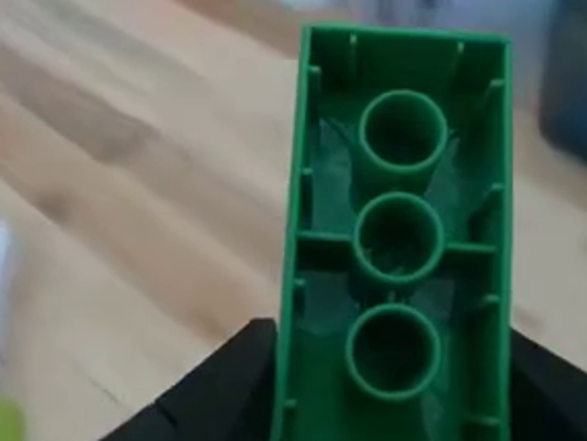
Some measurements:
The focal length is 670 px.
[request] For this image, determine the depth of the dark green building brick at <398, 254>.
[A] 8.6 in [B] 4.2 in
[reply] B
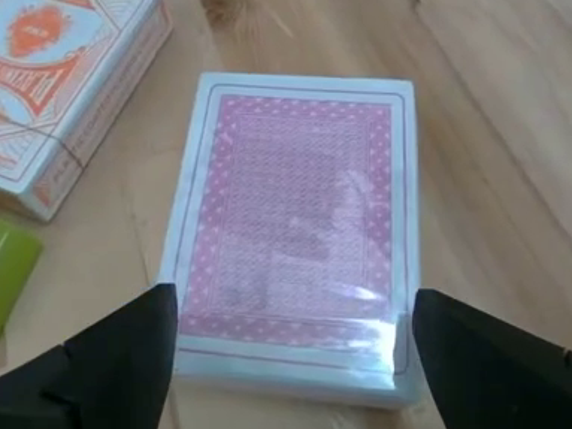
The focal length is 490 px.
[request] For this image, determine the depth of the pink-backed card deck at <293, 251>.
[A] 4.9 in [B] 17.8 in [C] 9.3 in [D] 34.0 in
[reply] A
